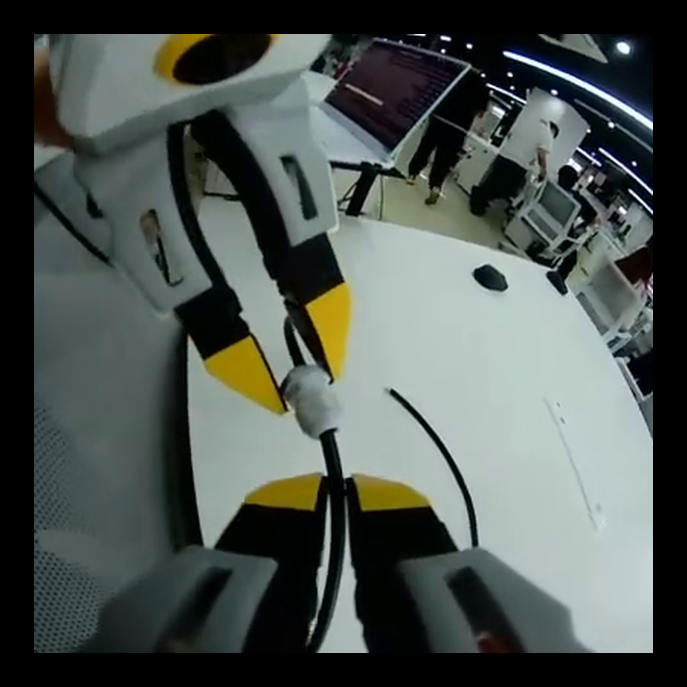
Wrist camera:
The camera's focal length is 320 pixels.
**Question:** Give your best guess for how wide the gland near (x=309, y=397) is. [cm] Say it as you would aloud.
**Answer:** two centimetres

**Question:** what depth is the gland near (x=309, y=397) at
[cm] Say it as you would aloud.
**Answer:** thirteen centimetres

